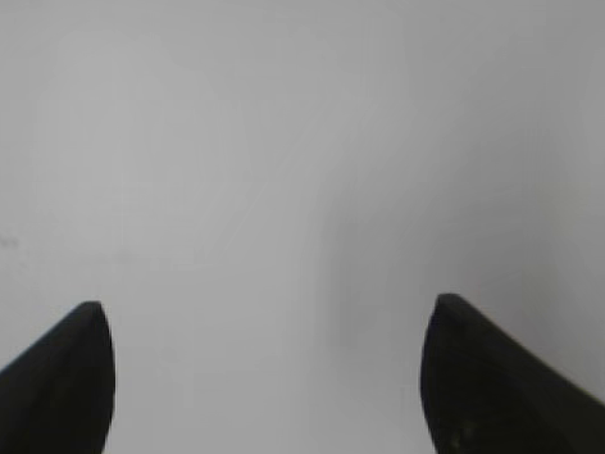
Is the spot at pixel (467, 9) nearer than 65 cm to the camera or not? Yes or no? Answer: yes
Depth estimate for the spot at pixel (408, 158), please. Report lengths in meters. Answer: 0.333 m or so.
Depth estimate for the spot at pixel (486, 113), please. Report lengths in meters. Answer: Approximately 0.331 m.
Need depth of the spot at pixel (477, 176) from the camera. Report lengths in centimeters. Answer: 33.7 cm.
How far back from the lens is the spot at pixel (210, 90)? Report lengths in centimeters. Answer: Depth: 32.2 cm.
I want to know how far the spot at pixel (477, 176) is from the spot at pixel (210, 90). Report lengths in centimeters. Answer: It's about 14.7 cm.
